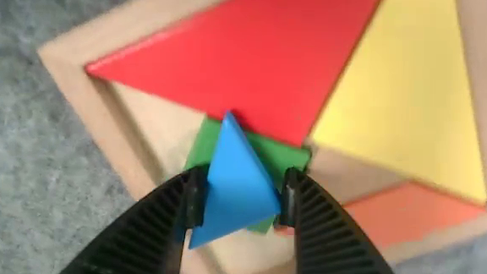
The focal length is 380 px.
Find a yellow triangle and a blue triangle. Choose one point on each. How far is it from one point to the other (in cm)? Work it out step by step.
Yellow triangle: at (399, 112), depth: about 12.3 cm
Blue triangle: at (242, 195), depth: about 11.7 cm
Gap in the image plane: about 5.6 cm
Depth gap = 12.3 - 11.7 = 0.6 cm
Total distance = sqrt(gap in the image plane^2 + depth gap^2) = sqrt(5.6^2 + 0.6^2) = 5.6 cm
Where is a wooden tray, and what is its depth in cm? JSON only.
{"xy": [144, 133], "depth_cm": 12.8}
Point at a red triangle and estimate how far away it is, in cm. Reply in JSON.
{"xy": [264, 56], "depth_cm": 11.3}
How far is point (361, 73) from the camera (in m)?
0.12
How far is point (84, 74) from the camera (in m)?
0.11
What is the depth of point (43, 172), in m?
0.14
